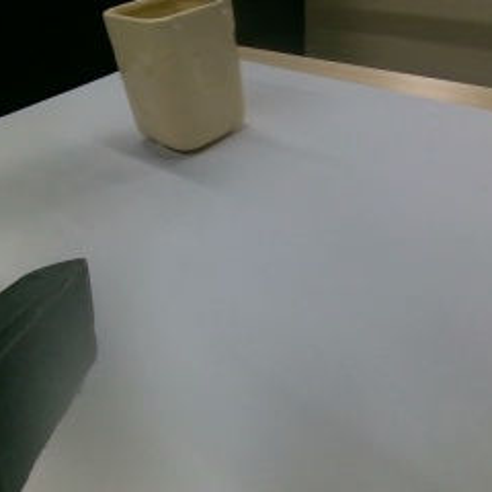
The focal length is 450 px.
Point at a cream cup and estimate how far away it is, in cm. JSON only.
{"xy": [179, 70], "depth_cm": 33.1}
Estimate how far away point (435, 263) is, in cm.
24.6
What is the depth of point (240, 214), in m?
0.302
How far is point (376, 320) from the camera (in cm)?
22.0
